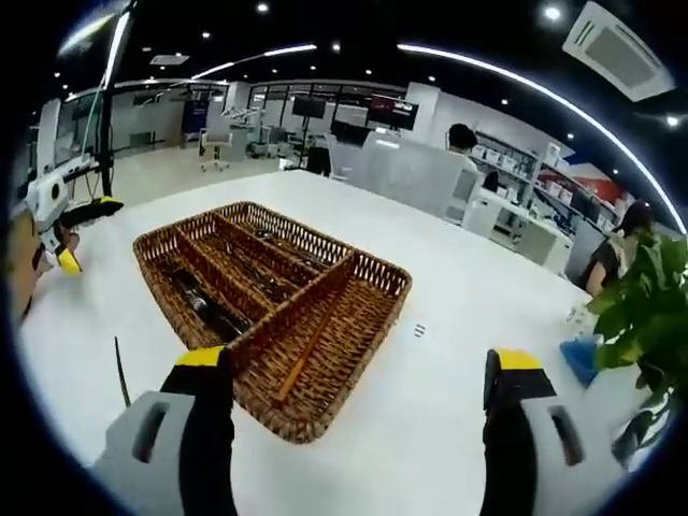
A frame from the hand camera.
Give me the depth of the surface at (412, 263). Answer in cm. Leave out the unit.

45.6

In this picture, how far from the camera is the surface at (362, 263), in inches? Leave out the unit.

13.3

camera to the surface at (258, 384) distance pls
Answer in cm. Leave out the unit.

17.0

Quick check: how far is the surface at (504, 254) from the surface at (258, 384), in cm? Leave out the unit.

79.2

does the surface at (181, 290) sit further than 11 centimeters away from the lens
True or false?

True

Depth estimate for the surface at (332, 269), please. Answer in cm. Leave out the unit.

28.5

